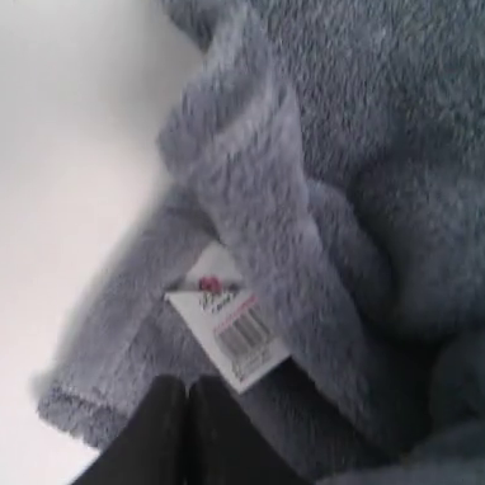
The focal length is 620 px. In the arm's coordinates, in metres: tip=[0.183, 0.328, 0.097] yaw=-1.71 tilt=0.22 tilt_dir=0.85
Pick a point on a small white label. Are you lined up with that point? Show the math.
Small white label: at (231, 324)
Going straight down, the gripper lands at: (228, 322)
Gap right in the picture ≈ 0.001 m
Gap up in the picture ≈ -0.001 m
Picture right, in the arm's axes = (cos(yaw), sin(yaw)) = (cos(-1.71), sin(-1.71)) = (-0.139, -0.990)
Picture up, in the arm's axes = (-sin(yaw), cos(yaw)) = (0.990, -0.139)
Move = gap right * picture right + gap up * picture up = 0.001 * (-0.139, -0.990) + (-0.001) * (0.990, -0.139) = (-0.001, -0.001) m
Target = tip + move = (0.183, 0.328) + (-0.001, -0.001) = (0.182, 0.327) m
Distance to move = sqrt((-0.001)^2 + (-0.001)^2) = 0.001 m
Lined up (within 0.02 m)? 0.001 < 0.02, so yes
